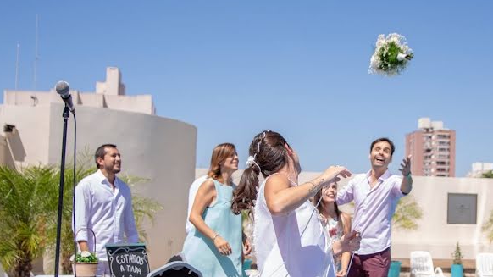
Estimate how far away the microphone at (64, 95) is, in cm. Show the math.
Edge pixels: (62, 80), (70, 111)
Real size across the line of sight ≈ 14.0 cm
Size in pixels = √((70 − 62)² + (111 − 80)²) = 32 px
Focal length ≈ 640 px
Distance from the camera = focal length × real size ÷ size in pixels = 640 × 14.0 ÷ 32 = 280.0 cm
